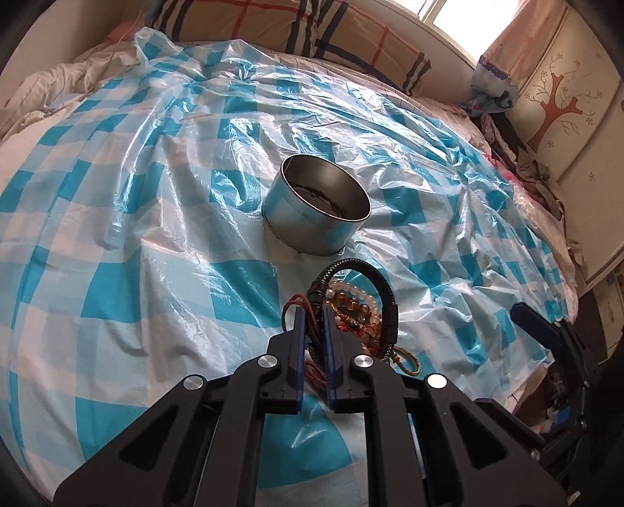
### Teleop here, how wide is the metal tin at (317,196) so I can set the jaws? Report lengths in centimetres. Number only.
8.8

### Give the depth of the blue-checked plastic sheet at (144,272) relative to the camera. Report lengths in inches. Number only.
5.4

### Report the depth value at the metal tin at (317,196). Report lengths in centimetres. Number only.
27.7

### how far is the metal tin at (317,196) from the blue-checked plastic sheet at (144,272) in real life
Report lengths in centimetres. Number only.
20.2

